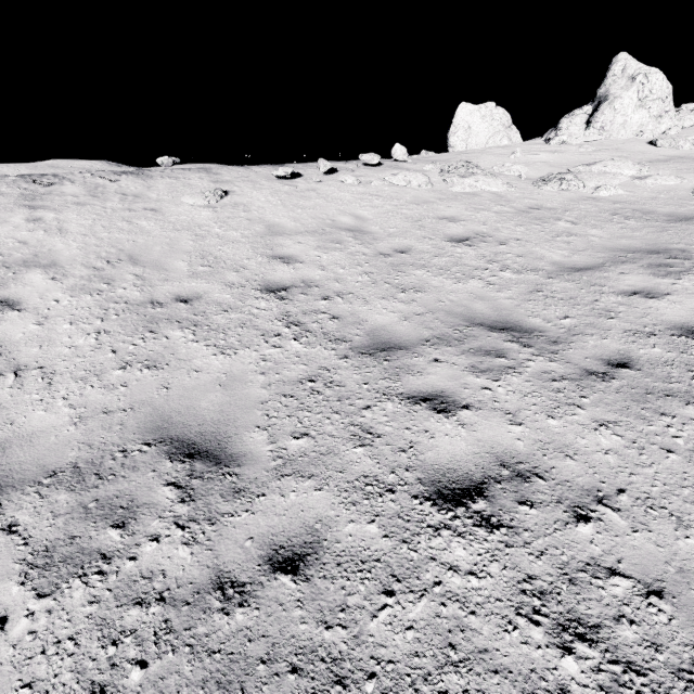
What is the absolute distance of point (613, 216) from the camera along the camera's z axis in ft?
26.6

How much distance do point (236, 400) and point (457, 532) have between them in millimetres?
2468

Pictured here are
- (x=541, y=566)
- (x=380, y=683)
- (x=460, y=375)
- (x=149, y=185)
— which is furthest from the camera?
(x=149, y=185)

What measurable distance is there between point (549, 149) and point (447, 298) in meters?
11.1

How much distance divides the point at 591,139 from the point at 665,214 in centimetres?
645

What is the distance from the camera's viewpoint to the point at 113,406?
3660 mm

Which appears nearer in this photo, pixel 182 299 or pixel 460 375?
pixel 460 375

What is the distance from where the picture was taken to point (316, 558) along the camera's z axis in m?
2.36

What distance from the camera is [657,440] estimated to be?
10.1 ft

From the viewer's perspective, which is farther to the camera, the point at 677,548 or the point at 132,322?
the point at 132,322

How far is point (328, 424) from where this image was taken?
3443 mm

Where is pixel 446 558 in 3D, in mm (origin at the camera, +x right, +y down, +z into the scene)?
(672, 1437, 2352)

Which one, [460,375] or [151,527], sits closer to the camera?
[151,527]

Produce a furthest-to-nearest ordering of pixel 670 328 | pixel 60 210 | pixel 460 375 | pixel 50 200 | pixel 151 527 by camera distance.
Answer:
pixel 50 200 → pixel 60 210 → pixel 670 328 → pixel 460 375 → pixel 151 527

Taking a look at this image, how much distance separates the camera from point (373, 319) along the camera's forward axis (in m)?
5.17

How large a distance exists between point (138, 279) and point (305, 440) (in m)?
4.27

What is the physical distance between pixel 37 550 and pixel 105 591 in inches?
26.5

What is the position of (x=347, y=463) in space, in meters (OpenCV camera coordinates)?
(0.00, 1.02, 3.04)

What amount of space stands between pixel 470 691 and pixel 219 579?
1.56 meters

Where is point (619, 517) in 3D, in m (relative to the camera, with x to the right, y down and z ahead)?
(1.98, 1.24, 2.53)

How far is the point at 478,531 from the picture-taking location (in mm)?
2492

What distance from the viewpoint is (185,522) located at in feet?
8.47

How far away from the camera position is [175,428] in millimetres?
3395
